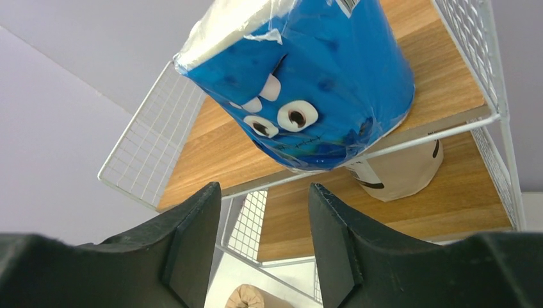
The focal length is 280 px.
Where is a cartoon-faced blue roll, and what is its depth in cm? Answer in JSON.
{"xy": [301, 83], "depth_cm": 13.1}
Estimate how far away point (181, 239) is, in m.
0.08
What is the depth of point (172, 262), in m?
0.07
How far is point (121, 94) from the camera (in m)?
0.64
